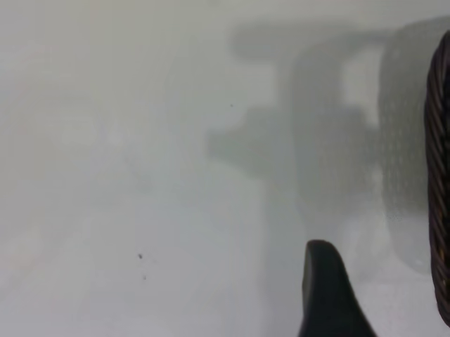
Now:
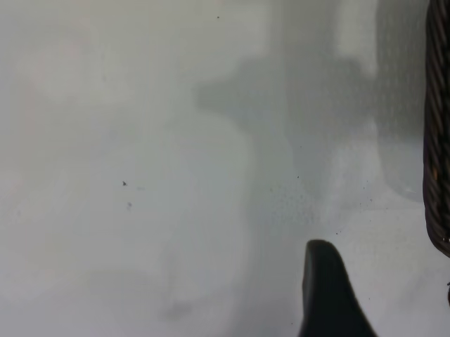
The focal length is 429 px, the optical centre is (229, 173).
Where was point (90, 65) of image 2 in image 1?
[112, 145]
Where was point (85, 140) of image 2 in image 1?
[104, 214]
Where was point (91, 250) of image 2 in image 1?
[104, 323]
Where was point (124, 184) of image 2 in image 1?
[140, 257]
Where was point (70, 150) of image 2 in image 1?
[89, 223]
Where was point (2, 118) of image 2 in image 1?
[27, 193]
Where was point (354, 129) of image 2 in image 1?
[362, 204]
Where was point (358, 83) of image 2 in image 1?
[364, 161]
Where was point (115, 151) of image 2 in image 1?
[132, 224]
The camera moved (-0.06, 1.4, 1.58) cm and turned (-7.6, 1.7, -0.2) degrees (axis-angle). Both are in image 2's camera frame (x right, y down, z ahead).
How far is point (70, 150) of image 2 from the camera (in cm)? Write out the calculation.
Match in image 1: (89, 223)
Lens distortion: small
With the camera's turn undone = (89, 223) rotated by (7.6, -1.7, 0.2) degrees = (76, 166)
Parallax in y = 166 - 150 = 16 px
Pixels from centre = 166 - 173 = -7 px
Depth = (focal length · move down - pixels from centre · move ahead) / parallax = (429 · 1.4 - (-7) · 1.58) / 16 = (600.6 - (-11.06)) / 16 = 611.66 / 16 = 38.2 cm
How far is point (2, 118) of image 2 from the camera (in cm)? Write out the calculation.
Match in image 1: (27, 193)
Lens distortion: small
With the camera's turn undone = (27, 193) rotated by (7.6, -1.7, 0.2) degrees = (11, 135)
Parallax in y = 135 - 118 = 17 px
Pixels from centre = 135 - 173 = -38 px
Depth = (focal length · move down - pixels from centre · move ahead) / parallax = (429 · 1.4 - (-38) · 1.58) / 17 = (600.6 - (-60.04)) / 17 = 660.64 / 17 = 38.9 cm
